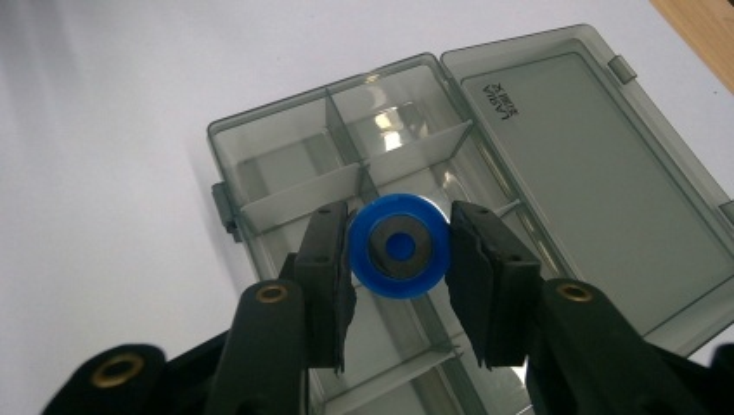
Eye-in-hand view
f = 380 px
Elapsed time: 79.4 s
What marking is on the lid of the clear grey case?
Small dark printed lettering

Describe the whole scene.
A black gripper holds a round blue object with a dark ring on its end above an open, see-through grey plastic case. The case is divided into compartments and lies on a white surface. A bit of wood-coloured surface shows in the top right corner.

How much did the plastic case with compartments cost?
The photo doesn't show what the case cost, so I can't tell.

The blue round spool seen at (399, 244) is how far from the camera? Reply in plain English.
Close to 89 millimeters.

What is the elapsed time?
79.4 s

